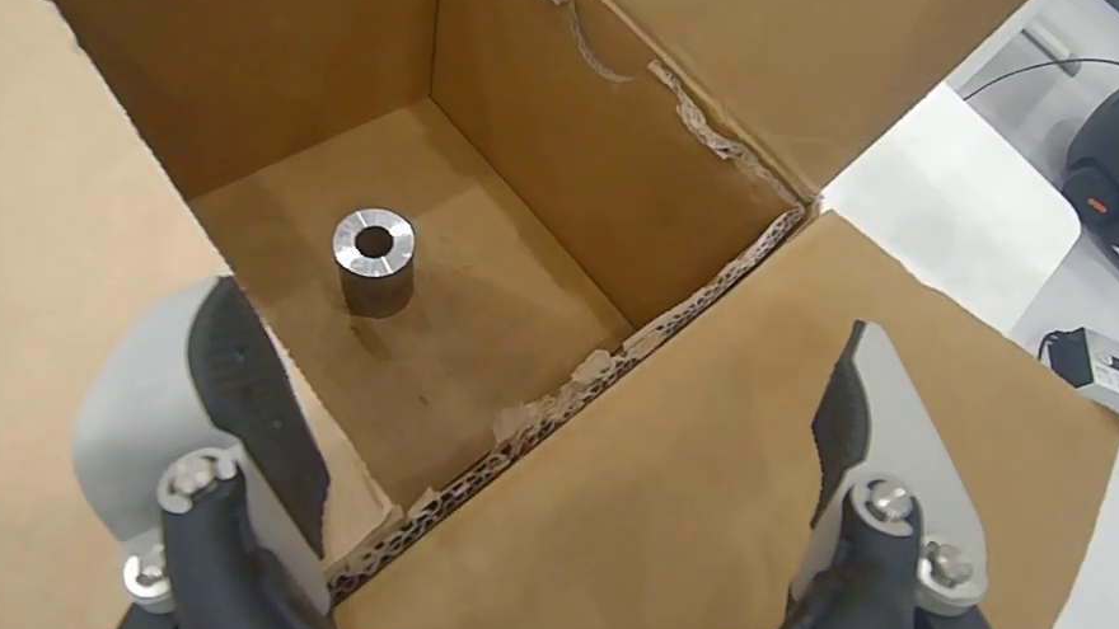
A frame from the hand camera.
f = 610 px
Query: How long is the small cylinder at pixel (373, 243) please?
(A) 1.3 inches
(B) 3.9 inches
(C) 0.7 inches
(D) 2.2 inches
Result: (D) 2.2 inches
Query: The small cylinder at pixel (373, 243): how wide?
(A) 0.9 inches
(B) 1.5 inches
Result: (B) 1.5 inches
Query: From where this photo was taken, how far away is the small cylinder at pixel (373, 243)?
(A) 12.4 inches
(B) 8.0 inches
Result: (A) 12.4 inches
